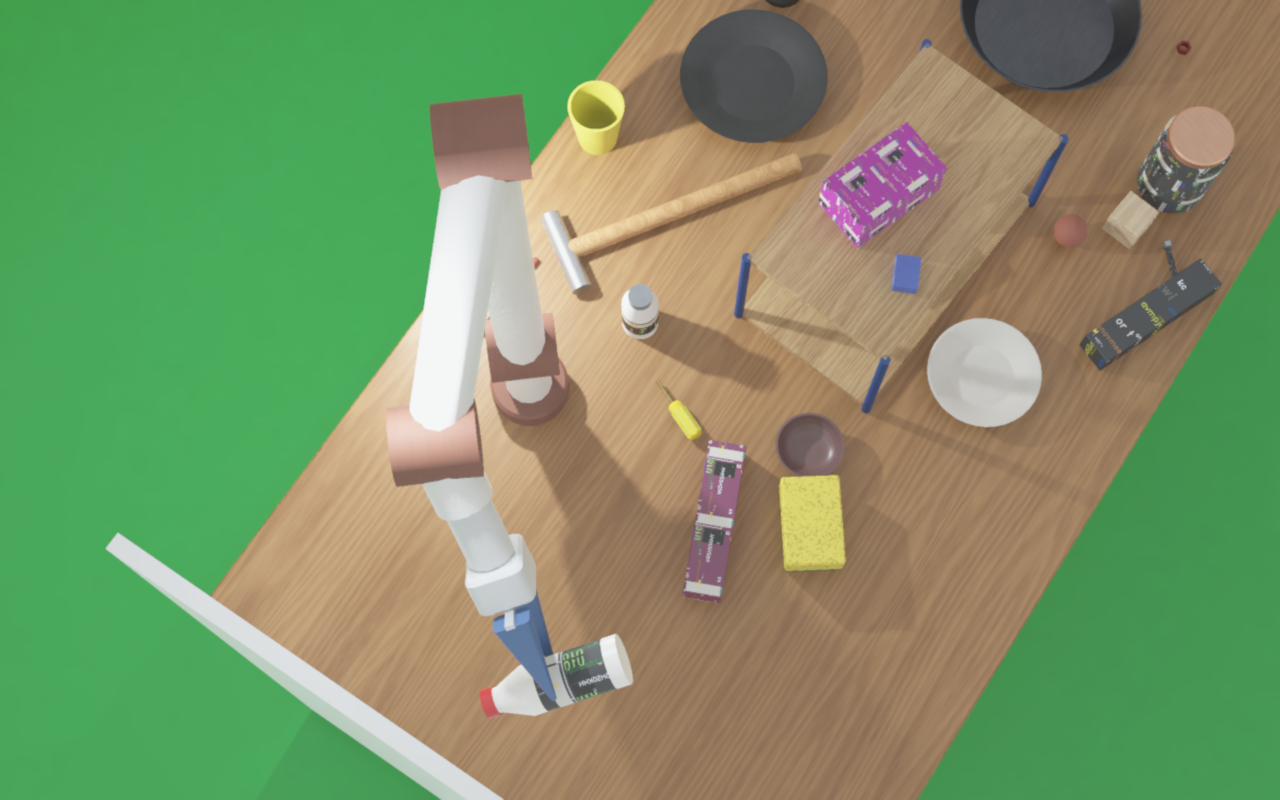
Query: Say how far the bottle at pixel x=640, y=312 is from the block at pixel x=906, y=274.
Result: roughly 1.1 ft
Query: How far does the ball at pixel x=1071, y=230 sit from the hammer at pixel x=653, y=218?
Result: About 1.7 ft apart.
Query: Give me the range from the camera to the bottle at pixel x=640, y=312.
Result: Roughly 7.4 ft.
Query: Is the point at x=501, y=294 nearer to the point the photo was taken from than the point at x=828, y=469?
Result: yes
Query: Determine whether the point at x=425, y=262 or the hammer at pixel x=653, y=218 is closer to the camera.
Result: Going with the hammer at pixel x=653, y=218.
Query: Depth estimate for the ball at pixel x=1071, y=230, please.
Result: 7.7 ft from the camera.
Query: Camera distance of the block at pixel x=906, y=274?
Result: The block at pixel x=906, y=274 sits about 7.0 ft away.
